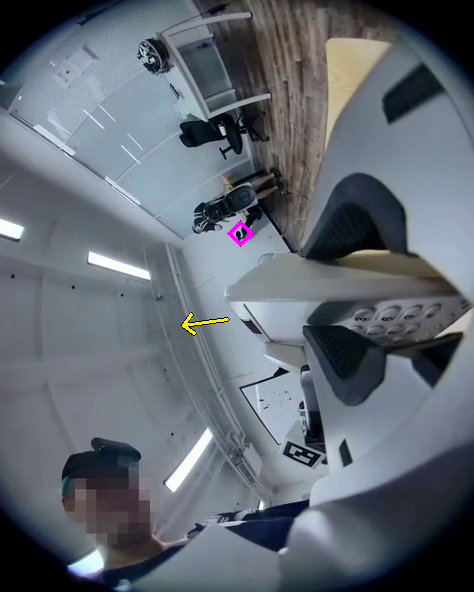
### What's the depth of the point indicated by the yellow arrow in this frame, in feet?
From the viewpoint of this photo, the point indicated by the yellow arrow is 12.6 ft away.

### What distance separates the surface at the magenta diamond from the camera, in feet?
Seen from the camera, the surface at the magenta diamond lies at a depth of 11.0 ft.

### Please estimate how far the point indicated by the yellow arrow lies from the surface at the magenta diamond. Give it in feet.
Between the point indicated by the yellow arrow and the surface at the magenta diamond, the distance is 9.6 ft.

